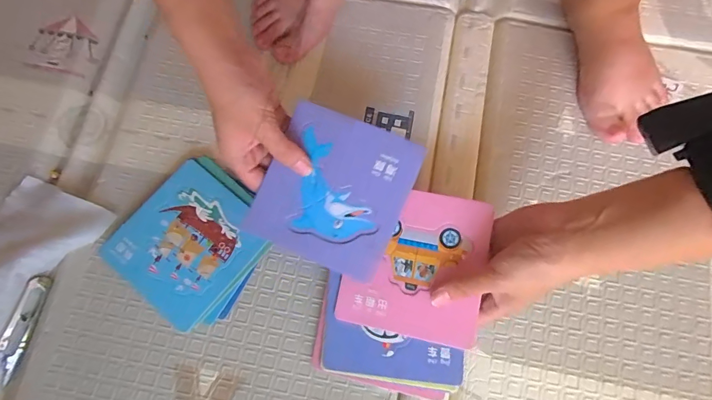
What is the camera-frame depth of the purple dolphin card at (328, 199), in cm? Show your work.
Opposite edges: (365, 122), (305, 258)
True span across the view ~ 12.6 cm
Span in pixels = sqrt((365 - 305)**2 + (258 - 122)**2) = 149 px
Focal length ~ 390 px
Distance = focal length * true span / span in pixels = 390 * 12.6 / 149 = 33.0 cm
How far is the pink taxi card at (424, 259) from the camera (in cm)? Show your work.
Opposite edges: (431, 193), (403, 335)
True span across the view ~ 12.7 cm
Span in pixels = sqrt((431 - 403)**2 + (335 - 193)**2) = 145 px
Distance = focal length * true span / span in pixels = 390 * 12.7 / 145 = 34.2 cm
